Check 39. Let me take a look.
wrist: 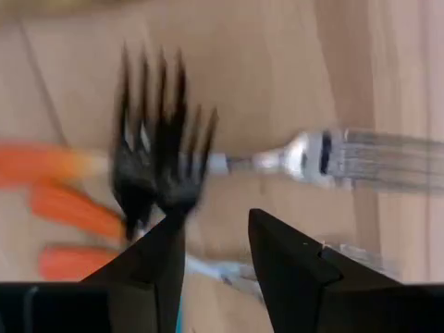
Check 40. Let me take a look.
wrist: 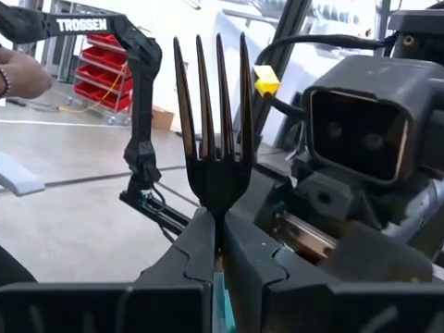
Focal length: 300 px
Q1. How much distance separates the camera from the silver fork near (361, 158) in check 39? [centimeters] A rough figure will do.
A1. 15 centimetres

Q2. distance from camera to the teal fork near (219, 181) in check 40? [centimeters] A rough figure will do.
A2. 10 centimetres

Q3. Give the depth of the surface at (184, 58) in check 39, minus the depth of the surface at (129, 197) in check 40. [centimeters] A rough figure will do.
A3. -65 centimetres

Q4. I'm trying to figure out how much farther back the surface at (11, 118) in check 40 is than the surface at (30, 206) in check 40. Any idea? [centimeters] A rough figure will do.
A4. 149 centimetres

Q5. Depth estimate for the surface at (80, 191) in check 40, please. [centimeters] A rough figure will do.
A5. 244 centimetres

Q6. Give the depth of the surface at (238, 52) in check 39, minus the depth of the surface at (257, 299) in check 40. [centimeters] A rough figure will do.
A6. 6 centimetres

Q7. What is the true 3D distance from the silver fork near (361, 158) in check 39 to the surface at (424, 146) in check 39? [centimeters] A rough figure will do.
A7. 3 centimetres

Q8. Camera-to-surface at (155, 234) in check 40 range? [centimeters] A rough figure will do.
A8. 222 centimetres

